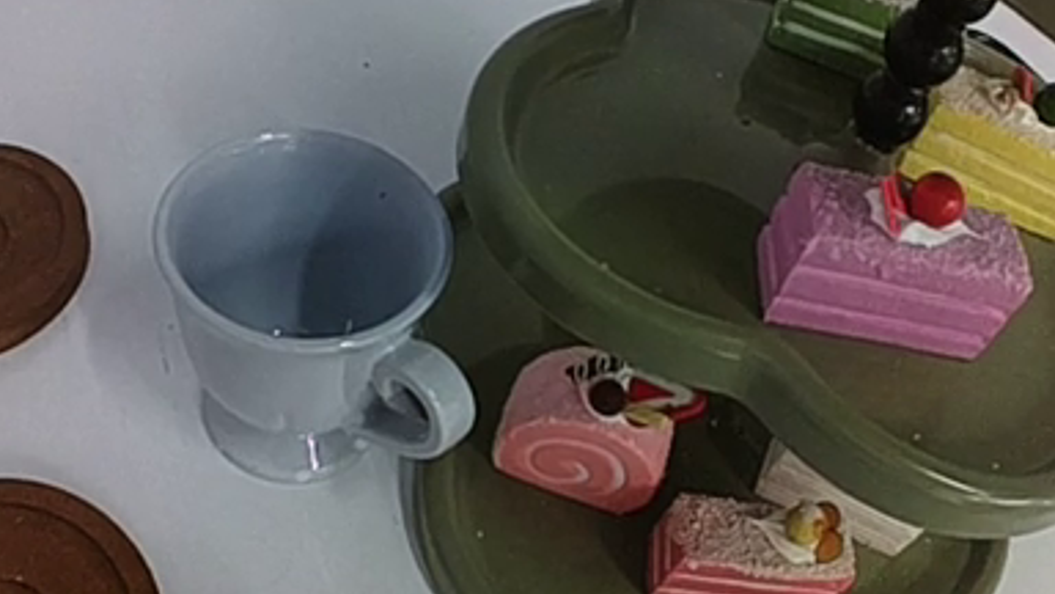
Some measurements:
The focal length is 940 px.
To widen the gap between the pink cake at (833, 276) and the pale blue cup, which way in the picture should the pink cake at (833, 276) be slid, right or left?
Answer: right
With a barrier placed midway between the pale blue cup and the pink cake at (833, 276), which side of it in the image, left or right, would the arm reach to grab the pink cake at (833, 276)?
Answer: right
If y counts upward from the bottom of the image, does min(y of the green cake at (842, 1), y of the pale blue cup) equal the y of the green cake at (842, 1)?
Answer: no
